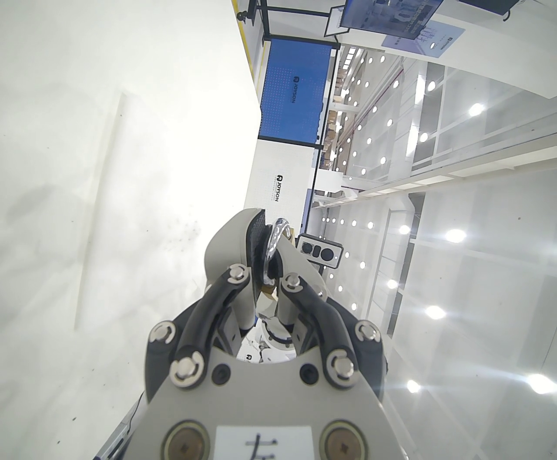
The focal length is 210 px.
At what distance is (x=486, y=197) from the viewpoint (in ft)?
9.57

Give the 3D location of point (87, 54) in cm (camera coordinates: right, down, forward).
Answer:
(-11.6, -11.2, 11.8)

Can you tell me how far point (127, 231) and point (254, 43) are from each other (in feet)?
10.42

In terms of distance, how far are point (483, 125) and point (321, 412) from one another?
4523 mm

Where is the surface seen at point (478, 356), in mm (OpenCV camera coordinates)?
(2952, 1787, 2673)

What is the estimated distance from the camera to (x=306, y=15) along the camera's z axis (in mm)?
2316

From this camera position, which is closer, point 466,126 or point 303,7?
point 303,7

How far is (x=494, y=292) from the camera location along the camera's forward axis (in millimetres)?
2625

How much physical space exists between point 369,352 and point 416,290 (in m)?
4.84

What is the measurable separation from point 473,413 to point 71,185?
4.67 meters

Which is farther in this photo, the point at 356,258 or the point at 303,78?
the point at 356,258

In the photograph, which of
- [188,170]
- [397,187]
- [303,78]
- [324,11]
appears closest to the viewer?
[188,170]

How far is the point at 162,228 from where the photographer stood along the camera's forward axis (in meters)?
0.25

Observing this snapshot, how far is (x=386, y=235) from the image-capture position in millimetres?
4927

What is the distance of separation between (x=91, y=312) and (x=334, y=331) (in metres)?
0.21

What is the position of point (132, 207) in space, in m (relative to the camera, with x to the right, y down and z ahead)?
(-0.131, -0.022, 0.193)

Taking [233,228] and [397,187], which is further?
[397,187]

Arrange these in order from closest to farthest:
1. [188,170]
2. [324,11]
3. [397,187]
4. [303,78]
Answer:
[188,170]
[324,11]
[303,78]
[397,187]

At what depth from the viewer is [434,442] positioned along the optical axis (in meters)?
2.93

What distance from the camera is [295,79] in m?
2.78

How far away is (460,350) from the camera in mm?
2930

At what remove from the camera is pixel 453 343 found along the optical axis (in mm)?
3043

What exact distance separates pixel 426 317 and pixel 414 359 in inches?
32.06
